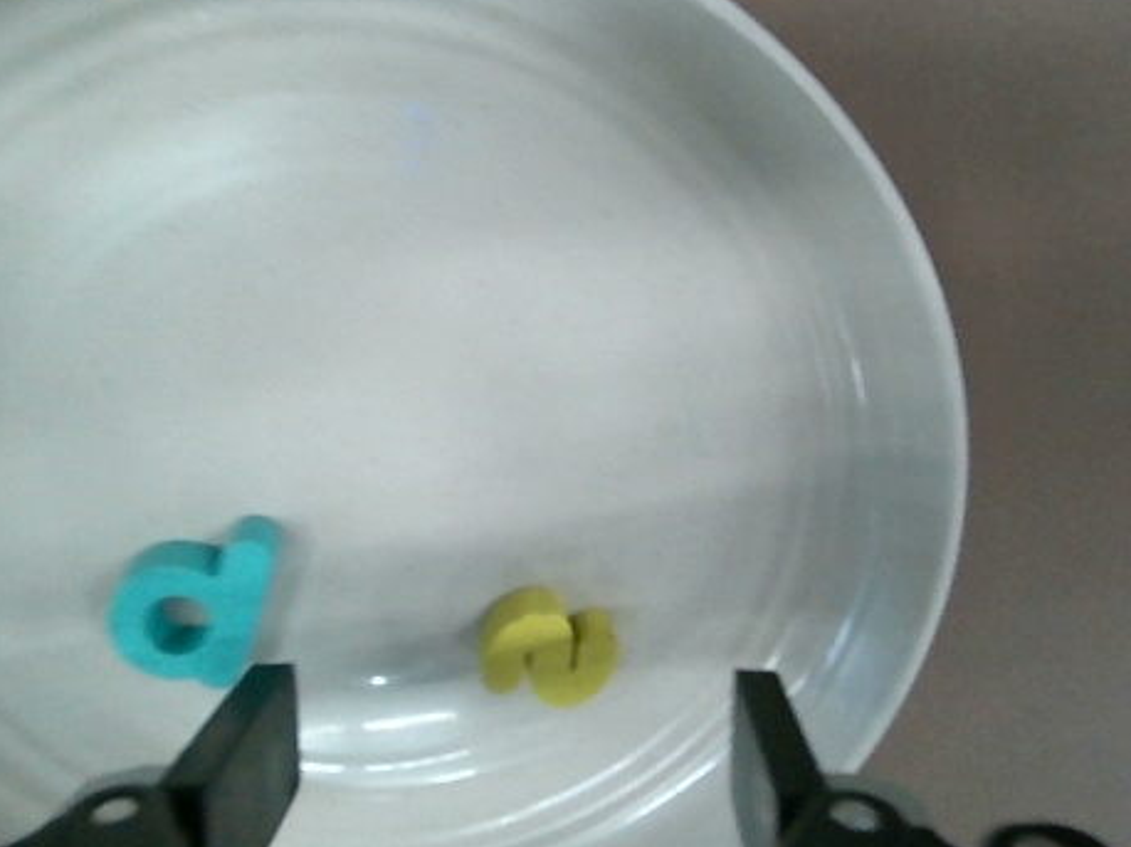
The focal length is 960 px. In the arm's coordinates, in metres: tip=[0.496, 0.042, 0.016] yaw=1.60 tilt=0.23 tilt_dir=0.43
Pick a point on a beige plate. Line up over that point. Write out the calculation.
Beige plate: pixel (826, 211)
Spot straight below the gripper: (518, 668)
Gap right in the image ≈ 0.048 m
Gap up in the image ≈ 0.085 m
Image right, in the arm's axes = (cos(yaw), sin(yaw)) = (cos(1.60), sin(1.60)) = (-0.029, 1.000)
Image up, in the arm's axes = (-sin(yaw), cos(yaw)) = (-1.000, -0.029)
Move = gap right × image right + gap up × image up = 0.048 × (-0.029, 1.000) + 0.085 × (-1.000, -0.029) = (-0.086, 0.046) m
Target = tip + move = (0.496, 0.042) + (-0.086, 0.046) = (0.410, 0.088) m
Distance to move = √((-0.086)² + 0.046²) = 0.098 m
Lined up before moving (within 0.02 m)? 0.098 ≥ 0.02, so no
